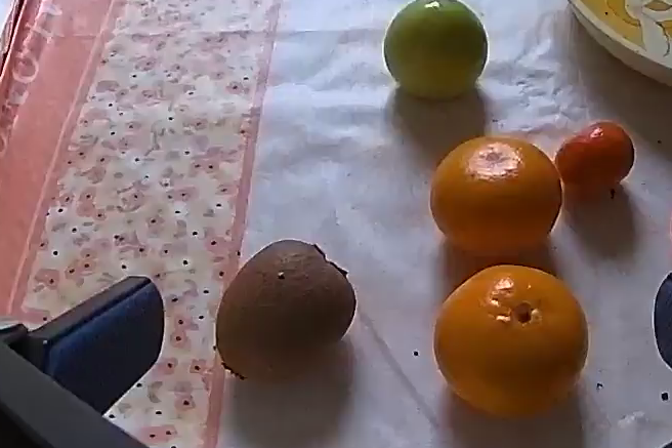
**Question:** Please check if the orange @ (508, 338)'s width goes beyond 0.039 m. Return JSON.
**Answer:** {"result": true}

**Question:** Camera-to-kiwi @ (286, 306) range (meters)? Return JSON.
**Answer:** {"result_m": 0.296}

**Question:** Tell me how far it is between the kiwi @ (286, 306) and the orange @ (508, 338). [meters] Return JSON.
**Answer:** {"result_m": 0.089}

